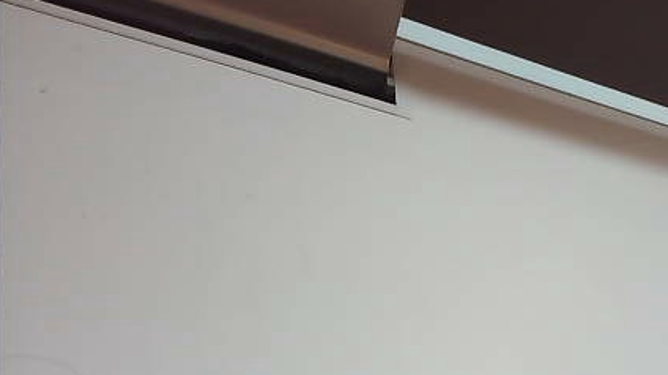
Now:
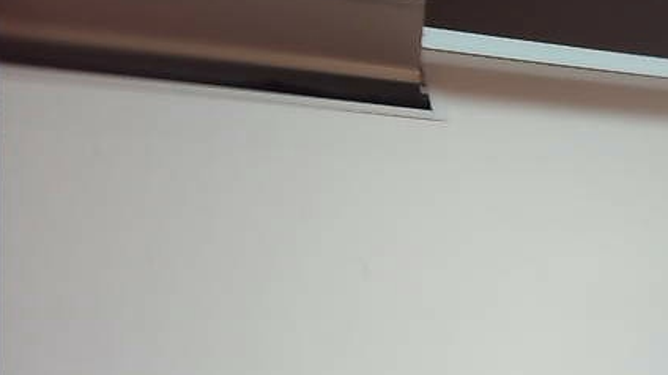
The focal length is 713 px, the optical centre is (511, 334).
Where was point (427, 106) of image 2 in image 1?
[392, 99]
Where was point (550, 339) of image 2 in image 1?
[475, 364]
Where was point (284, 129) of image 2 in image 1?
[243, 99]
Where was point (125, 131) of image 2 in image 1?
[77, 72]
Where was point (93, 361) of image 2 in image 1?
[14, 321]
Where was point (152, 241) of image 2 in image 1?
[90, 200]
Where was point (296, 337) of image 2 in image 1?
[227, 326]
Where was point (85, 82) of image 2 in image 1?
[42, 10]
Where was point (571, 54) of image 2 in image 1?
[541, 70]
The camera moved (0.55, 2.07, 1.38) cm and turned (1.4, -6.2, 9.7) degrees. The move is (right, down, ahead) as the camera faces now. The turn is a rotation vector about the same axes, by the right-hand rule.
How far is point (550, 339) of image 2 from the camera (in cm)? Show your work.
Match in image 1: (475, 364)
Lens distortion: small
With the camera's turn undone = (475, 364) rotated by (-1.4, 6.2, -9.7) degrees = (559, 381)
Shift in y = 381 - 339 = 42 px
Pixels from centre = 381 - 334 = 47 px
Depth = (focal length · move down - pixels from centre · move ahead) / shift = (713 · 2.07 - 47 · 1.38) / 42 = (1475.91 - 64.86) / 42 = 1411.05 / 42 = 33.6 cm
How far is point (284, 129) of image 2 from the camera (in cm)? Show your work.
Match in image 1: (243, 99)
Lens distortion: small
With the camera's turn undone = (243, 99) rotated by (-1.4, 6.2, -9.7) degrees = (297, 166)
Shift in y = 166 - 129 = 37 px
Pixels from centre = 166 - 334 = -168 px
Depth = (focal length · move down - pixels from centre · move ahead) / shift = (713 · 2.07 - (-168) · 1.38) / 37 = (1475.91 - (-231.84)) / 37 = 1707.75 / 37 = 46.2 cm
